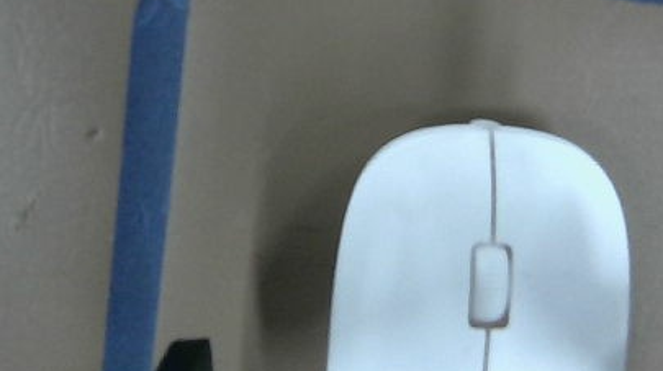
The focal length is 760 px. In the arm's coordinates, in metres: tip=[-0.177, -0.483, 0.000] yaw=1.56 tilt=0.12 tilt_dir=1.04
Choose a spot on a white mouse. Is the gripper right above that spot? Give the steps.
White mouse: pixel (475, 308)
Spot straight below the gripper: (439, 352)
Offset right in the picture: about 0.004 m
Offset up in the picture: about 0.018 m
Picture right, in the arm's axes = (cos(yaw), sin(yaw)) = (cos(1.56), sin(1.56)) = (0.011, 1.000)
Picture up, in the arm's axes = (-sin(yaw), cos(yaw)) = (-1.000, 0.011)
Move = offset right * picture right + offset up * picture up = 0.004 * (0.011, 1.000) + 0.018 * (-1.000, 0.011) = (-0.018, 0.004) m
Goal = tip + move = (-0.177, -0.483) + (-0.018, 0.004) = (-0.195, -0.479) m
Length of the move = sqrt((-0.018)^2 + 0.004^2) = 0.018 m
Lined up (within 0.02 m)? 0.018 < 0.02, so yes
